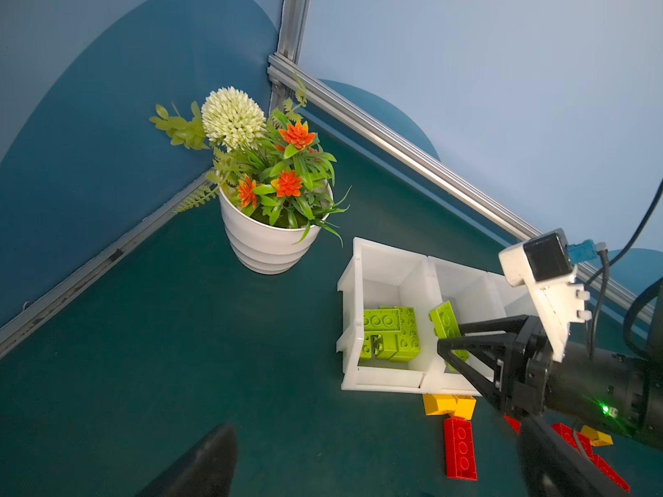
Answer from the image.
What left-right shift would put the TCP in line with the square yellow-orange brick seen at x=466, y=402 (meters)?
0.133 meters right
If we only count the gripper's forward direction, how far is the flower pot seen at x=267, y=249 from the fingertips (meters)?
0.239 meters
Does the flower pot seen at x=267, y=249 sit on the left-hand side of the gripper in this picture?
yes
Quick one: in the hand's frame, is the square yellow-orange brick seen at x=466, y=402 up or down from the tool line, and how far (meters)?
0.234 meters down
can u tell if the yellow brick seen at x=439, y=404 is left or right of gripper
right
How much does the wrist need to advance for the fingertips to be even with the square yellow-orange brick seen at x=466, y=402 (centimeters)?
20.6 centimeters
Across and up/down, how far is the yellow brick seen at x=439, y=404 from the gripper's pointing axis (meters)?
0.089 meters right; 0.217 meters down
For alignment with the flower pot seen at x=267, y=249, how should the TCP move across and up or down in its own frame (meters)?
0.118 meters left; 0.035 meters down
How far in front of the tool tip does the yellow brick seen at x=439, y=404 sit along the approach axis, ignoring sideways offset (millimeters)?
189 millimeters
